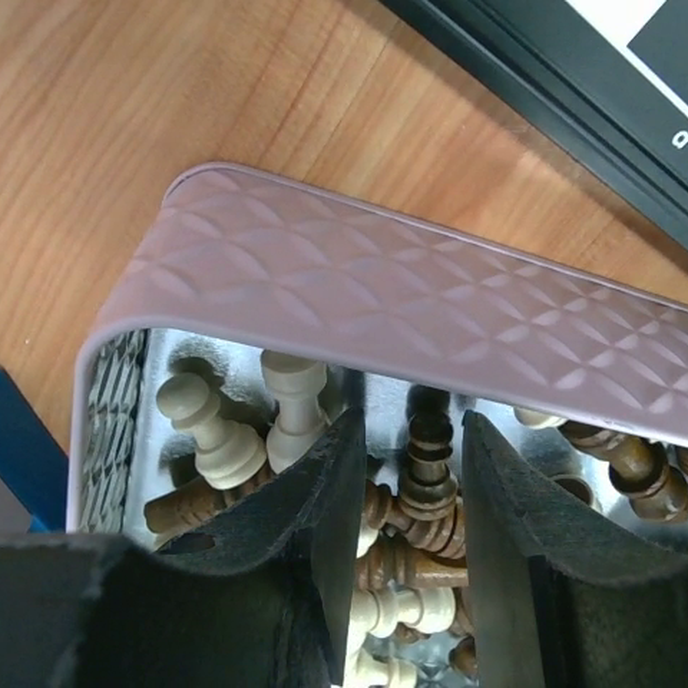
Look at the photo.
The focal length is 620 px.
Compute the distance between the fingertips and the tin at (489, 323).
roughly 52 mm
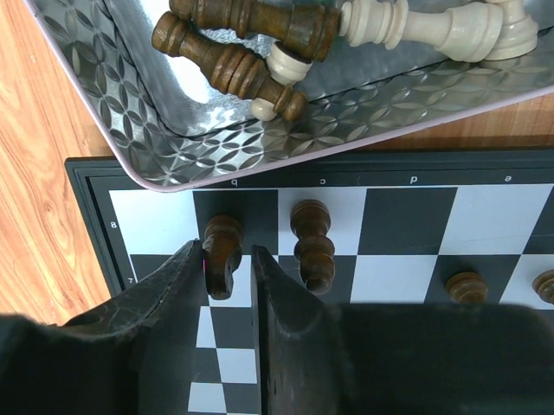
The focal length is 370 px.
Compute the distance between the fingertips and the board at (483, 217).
roughly 108 mm
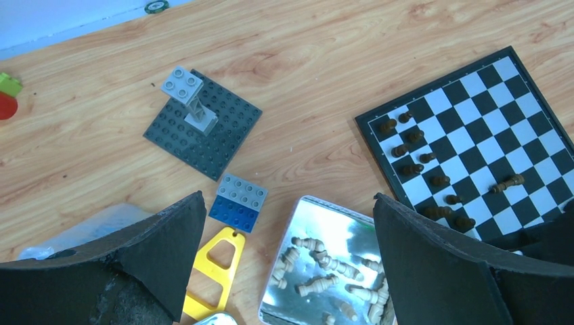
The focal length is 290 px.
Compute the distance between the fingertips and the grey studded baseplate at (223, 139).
roughly 309 mm
